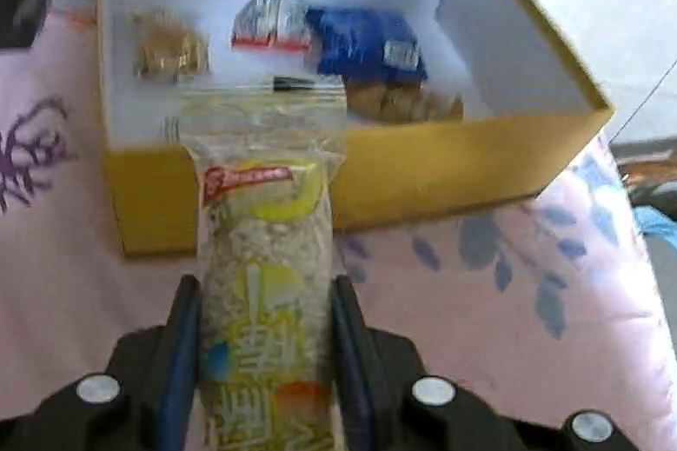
Prompt: Hey, can you tell me if the blue packet is narrower than 200 millimeters? Answer in JSON.
Response: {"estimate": true}

Prompt: Is the blue packet to the right of the yellow box at x=487, y=43 or to the left of it, in the image? Answer in JSON.
Response: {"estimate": "left"}

